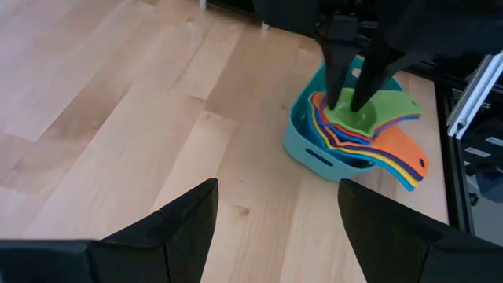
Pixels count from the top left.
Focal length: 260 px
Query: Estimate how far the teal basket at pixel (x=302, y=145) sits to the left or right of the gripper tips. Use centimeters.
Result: 4.2 centimeters to the right.
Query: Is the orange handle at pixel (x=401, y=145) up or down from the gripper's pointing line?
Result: Down.
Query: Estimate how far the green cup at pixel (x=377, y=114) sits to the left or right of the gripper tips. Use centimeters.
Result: 11.8 centimeters to the right.
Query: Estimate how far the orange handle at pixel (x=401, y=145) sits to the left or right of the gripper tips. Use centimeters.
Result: 13.7 centimeters to the right.
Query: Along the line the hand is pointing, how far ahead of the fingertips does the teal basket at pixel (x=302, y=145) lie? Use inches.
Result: 6.3 inches.
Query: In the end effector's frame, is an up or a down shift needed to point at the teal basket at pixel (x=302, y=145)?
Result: Down.
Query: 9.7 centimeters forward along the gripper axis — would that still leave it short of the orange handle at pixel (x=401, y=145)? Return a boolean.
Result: True
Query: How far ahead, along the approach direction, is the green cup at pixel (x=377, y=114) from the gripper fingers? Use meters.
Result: 0.162 meters.
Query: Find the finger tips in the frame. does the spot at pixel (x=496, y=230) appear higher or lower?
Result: Lower.
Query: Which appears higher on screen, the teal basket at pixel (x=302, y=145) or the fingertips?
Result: The teal basket at pixel (x=302, y=145).
